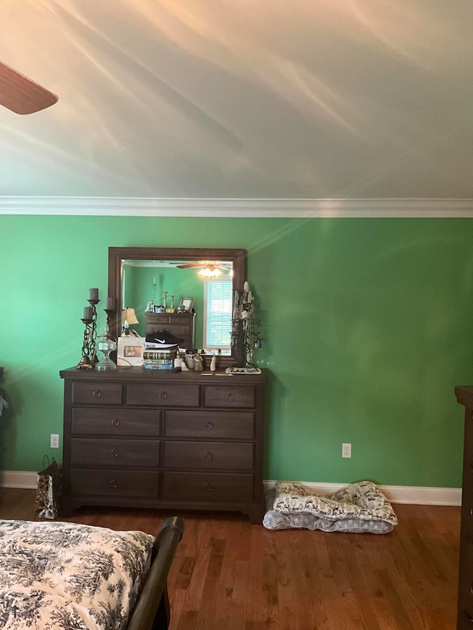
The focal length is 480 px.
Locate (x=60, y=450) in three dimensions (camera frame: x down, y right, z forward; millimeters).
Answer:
(1118, -1451, 3936)

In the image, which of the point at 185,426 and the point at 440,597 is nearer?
the point at 440,597

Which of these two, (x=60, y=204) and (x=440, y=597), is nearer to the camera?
(x=440, y=597)

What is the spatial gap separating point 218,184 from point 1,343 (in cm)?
225

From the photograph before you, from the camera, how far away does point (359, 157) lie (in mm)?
2727

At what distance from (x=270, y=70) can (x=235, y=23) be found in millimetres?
304

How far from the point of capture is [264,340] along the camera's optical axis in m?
3.85

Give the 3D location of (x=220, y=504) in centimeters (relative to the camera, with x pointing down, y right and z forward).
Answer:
(136, -11, 341)

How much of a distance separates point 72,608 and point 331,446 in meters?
2.86

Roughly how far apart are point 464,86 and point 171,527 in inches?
80.1

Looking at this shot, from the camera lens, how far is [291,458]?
3.84 meters

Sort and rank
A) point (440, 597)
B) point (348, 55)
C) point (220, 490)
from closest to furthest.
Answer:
point (348, 55), point (440, 597), point (220, 490)

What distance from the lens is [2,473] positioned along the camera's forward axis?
3961 millimetres

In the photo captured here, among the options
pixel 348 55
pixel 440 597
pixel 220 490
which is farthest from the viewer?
pixel 220 490

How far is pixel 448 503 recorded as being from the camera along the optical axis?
3.76 m

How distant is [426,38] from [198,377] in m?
2.46

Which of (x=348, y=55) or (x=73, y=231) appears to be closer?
(x=348, y=55)

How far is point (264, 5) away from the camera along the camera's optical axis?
141 centimetres

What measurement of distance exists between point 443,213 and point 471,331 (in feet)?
3.15

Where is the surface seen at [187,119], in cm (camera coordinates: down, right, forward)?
(-92, -23, 222)

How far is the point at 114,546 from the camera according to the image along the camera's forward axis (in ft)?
5.13

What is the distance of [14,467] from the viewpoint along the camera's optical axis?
3953 mm

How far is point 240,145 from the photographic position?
256 cm
